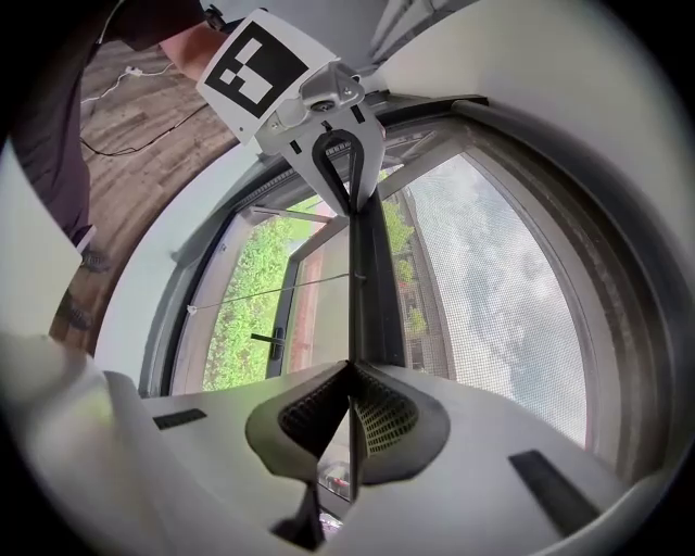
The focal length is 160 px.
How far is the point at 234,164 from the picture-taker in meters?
1.315

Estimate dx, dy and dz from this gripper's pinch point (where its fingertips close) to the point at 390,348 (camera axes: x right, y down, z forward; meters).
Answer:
(0.035, -0.007, 0.001)

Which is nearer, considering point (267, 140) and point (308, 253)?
point (267, 140)

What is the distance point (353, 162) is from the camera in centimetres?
12.8

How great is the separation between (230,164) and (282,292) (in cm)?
174.5

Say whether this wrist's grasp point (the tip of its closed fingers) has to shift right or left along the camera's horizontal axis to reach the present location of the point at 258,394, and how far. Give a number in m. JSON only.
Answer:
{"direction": "left", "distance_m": 0.032}

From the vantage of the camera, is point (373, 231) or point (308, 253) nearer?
point (373, 231)

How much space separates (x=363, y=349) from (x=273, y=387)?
68mm

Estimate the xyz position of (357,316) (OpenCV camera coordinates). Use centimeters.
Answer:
(0.5, 2.7, 12.4)

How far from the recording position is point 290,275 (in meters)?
0.685

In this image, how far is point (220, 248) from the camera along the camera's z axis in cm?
45.1

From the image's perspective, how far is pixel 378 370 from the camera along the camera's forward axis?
0.086m

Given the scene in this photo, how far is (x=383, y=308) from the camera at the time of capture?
0.120m

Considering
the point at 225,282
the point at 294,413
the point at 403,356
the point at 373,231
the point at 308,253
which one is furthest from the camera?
the point at 308,253

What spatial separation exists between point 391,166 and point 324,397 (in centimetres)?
52.5

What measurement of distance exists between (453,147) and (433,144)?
5.0cm

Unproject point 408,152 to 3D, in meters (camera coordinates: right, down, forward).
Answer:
(0.154, -0.343, 0.354)

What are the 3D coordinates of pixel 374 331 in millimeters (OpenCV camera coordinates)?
(17, 36, 116)

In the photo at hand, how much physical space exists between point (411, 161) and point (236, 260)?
0.643 m

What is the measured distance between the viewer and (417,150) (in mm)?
342

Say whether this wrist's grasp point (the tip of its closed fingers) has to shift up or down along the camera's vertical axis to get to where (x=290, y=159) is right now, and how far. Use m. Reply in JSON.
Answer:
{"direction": "up", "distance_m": 0.160}

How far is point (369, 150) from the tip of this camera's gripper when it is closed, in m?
0.163

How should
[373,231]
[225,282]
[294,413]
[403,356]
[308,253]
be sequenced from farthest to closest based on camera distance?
[308,253] → [225,282] → [373,231] → [403,356] → [294,413]

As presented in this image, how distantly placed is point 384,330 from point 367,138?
14.9cm

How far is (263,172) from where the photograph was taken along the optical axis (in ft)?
1.320

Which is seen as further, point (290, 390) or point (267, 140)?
point (267, 140)

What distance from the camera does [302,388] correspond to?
0.216 feet
